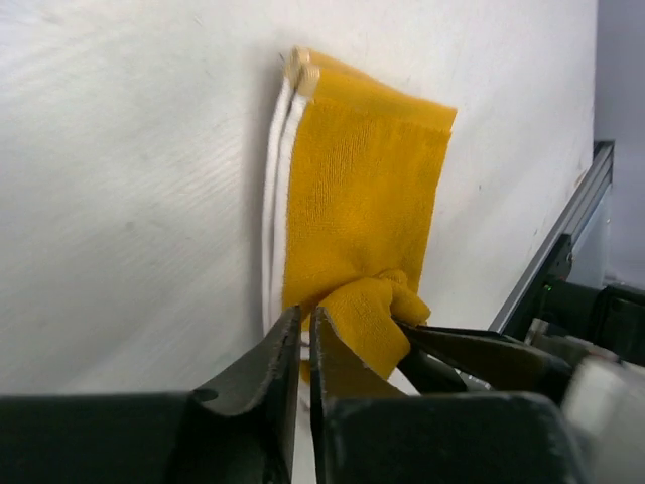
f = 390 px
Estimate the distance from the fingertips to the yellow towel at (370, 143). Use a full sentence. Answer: The yellow towel at (370, 143) is located 101 mm from the end effector's fingertips.
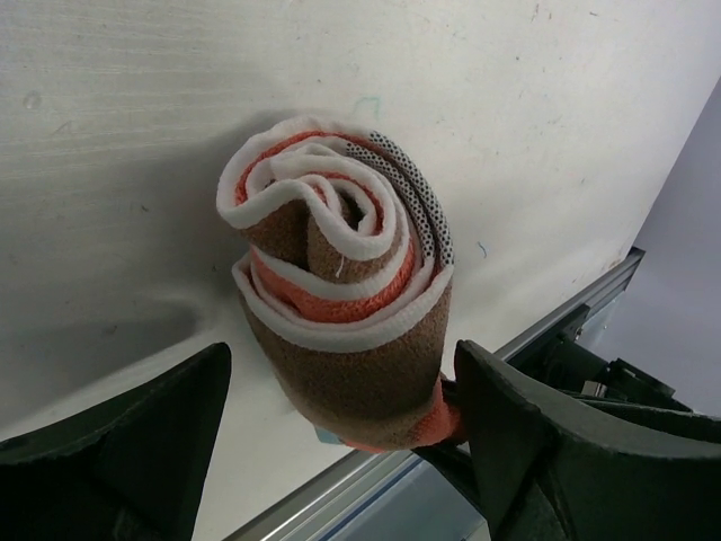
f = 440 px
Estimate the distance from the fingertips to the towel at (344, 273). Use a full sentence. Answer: The towel at (344, 273) is located 50 mm from the end effector's fingertips.
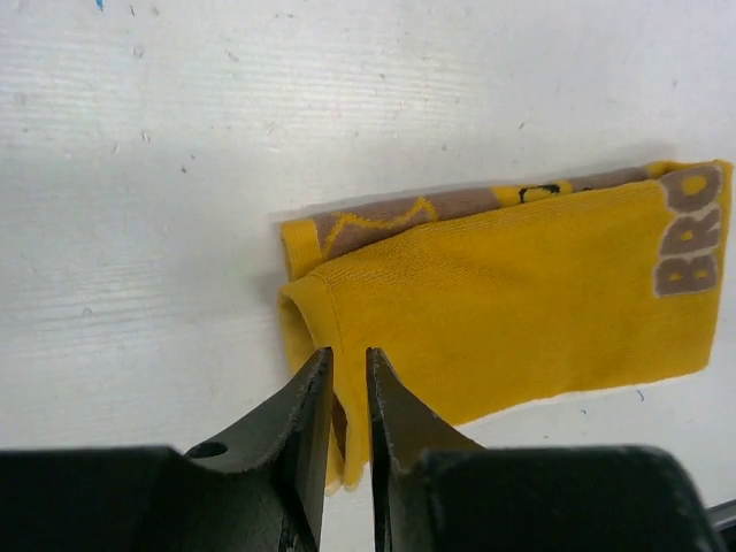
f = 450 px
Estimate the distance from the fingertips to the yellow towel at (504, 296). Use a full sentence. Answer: The yellow towel at (504, 296) is located 102 mm from the end effector's fingertips.
